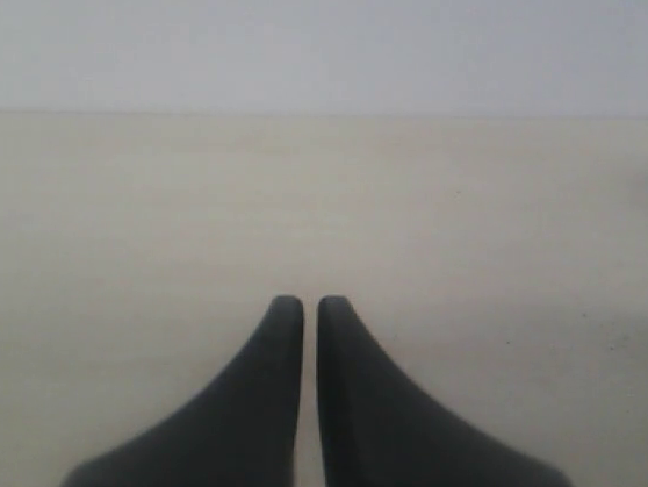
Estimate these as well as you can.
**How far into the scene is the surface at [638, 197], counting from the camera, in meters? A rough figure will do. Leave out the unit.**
0.53

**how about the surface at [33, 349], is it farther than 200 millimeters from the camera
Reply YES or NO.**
YES

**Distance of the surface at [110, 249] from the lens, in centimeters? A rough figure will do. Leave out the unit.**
46

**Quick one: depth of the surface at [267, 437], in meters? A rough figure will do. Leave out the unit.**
0.07

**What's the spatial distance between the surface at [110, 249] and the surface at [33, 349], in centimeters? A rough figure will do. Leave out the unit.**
11

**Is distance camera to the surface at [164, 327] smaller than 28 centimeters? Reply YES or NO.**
NO

